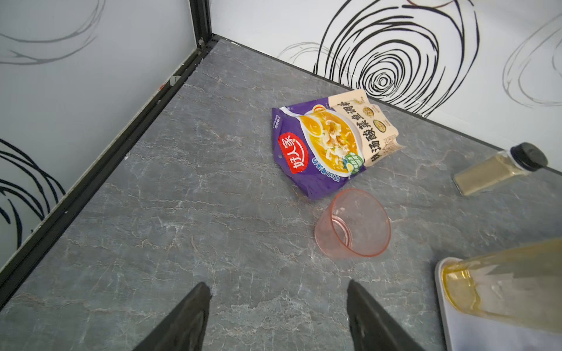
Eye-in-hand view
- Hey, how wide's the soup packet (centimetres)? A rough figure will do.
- 15 cm.
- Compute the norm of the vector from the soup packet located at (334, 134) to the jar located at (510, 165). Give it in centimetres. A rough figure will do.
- 27 cm.
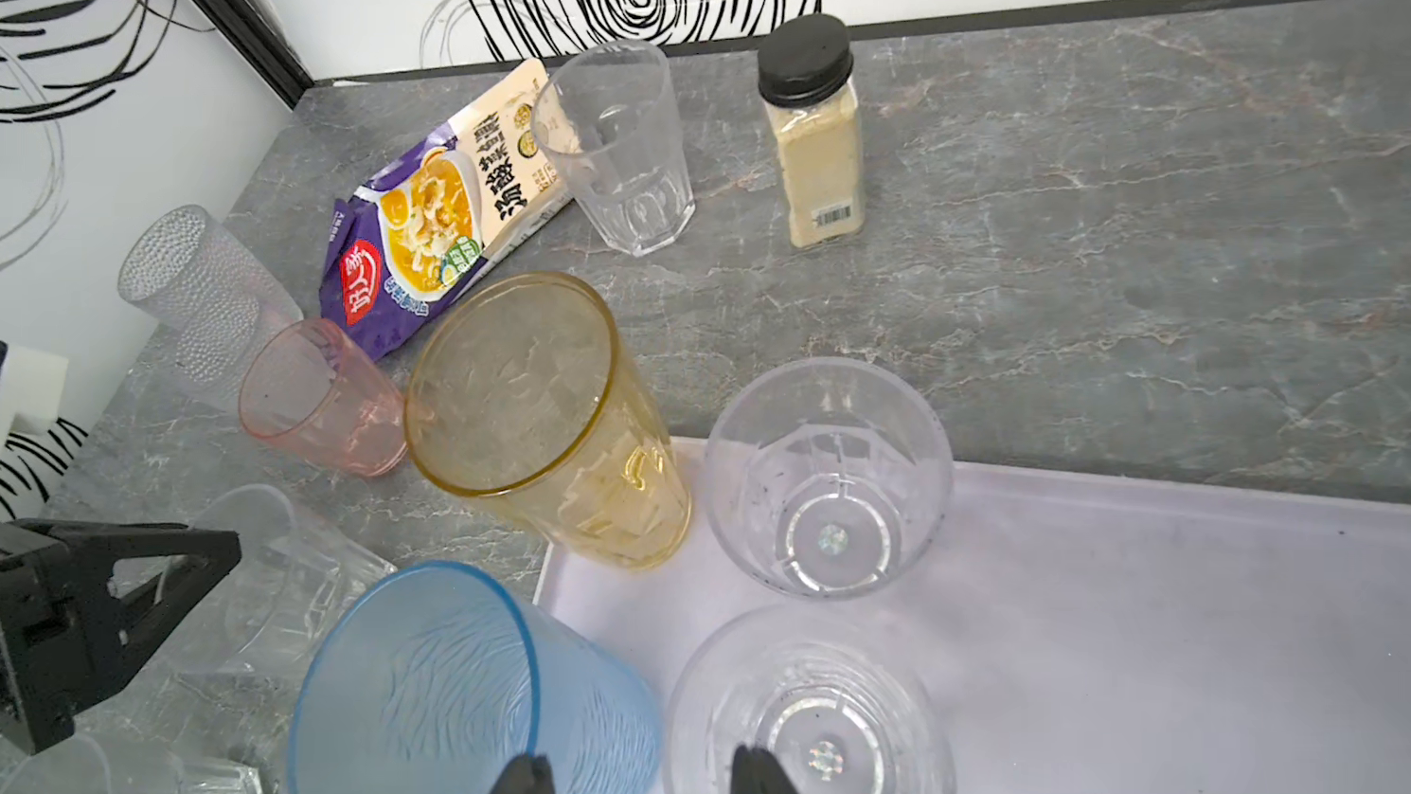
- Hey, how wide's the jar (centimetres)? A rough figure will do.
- 4 cm.
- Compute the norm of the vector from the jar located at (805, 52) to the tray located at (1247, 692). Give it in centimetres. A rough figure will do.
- 29 cm.
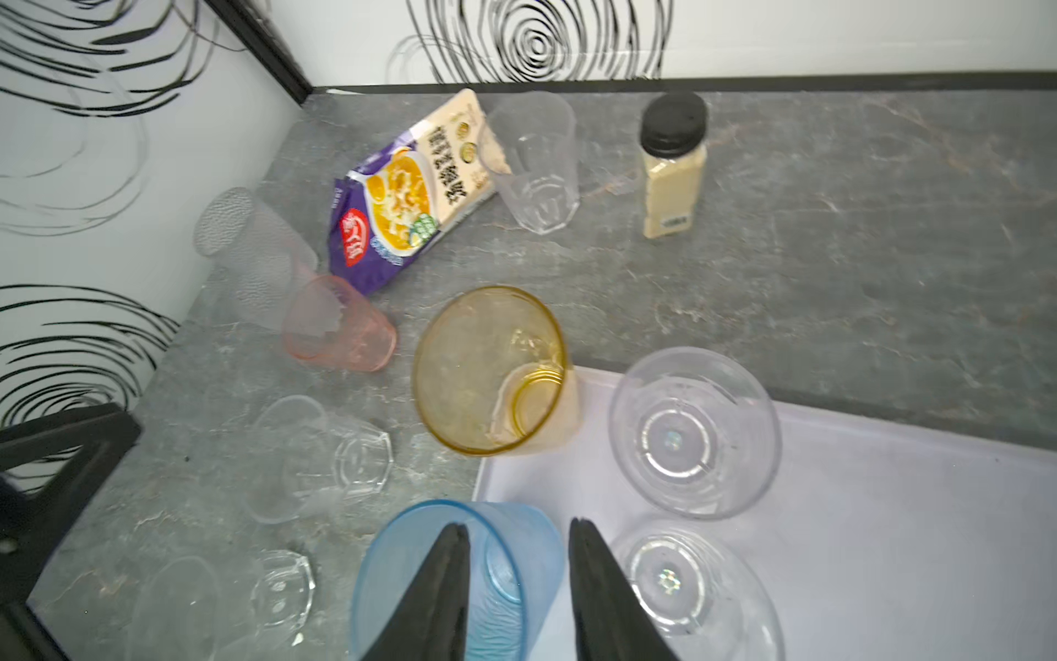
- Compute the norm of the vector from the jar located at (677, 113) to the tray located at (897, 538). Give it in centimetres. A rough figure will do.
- 28 cm.
